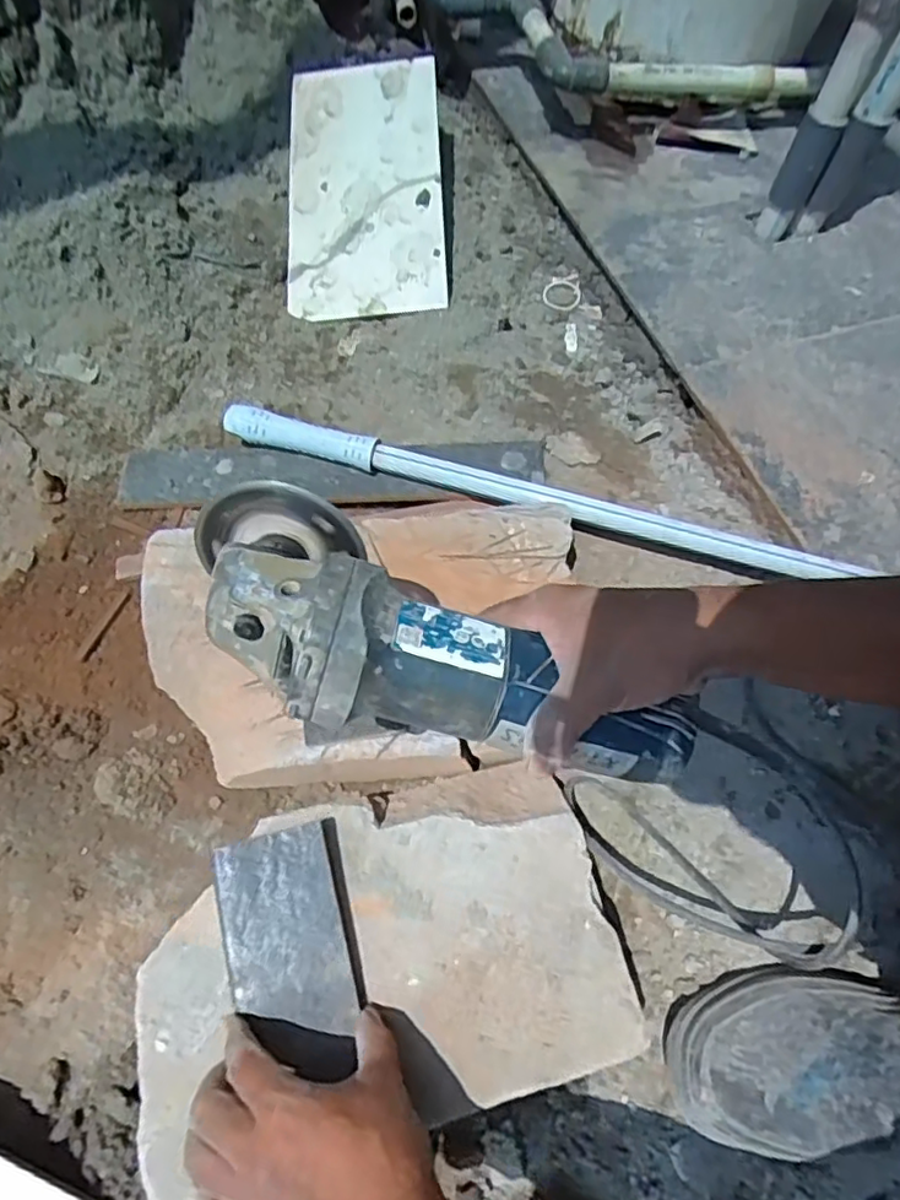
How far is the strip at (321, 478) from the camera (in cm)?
68.2
